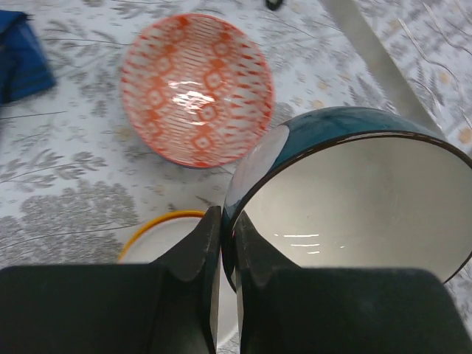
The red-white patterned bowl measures 11.6cm across.
